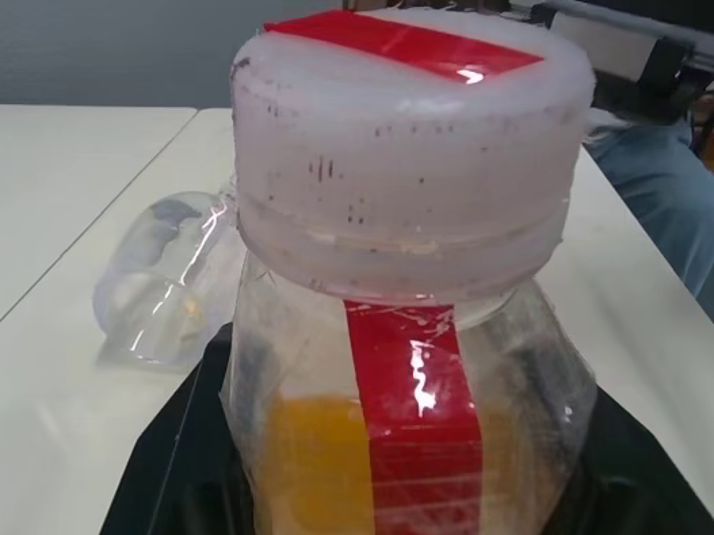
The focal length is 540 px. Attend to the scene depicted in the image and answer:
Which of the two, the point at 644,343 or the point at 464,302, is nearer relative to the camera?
the point at 464,302

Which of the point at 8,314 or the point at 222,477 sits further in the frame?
the point at 8,314

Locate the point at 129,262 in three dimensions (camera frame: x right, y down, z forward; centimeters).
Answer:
(-10.4, -0.2, 23.8)

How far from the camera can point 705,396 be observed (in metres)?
0.244

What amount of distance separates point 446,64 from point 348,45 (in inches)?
0.46

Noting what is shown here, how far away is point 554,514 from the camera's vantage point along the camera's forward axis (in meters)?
0.064

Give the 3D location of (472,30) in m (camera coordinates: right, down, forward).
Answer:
(0.015, -0.030, 0.069)

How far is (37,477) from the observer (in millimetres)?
201

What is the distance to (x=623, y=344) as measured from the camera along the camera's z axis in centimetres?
27.3

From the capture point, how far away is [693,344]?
274 millimetres

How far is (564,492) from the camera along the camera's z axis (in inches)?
2.48

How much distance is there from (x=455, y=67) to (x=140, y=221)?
224 mm

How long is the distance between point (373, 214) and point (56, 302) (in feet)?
0.970

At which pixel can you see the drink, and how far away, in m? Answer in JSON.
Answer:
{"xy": [328, 480], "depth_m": 0.057}

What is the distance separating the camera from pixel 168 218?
253mm

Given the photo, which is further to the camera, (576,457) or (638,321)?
(638,321)

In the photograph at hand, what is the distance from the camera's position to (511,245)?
0.059 meters

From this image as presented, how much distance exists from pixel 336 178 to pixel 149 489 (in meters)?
0.040
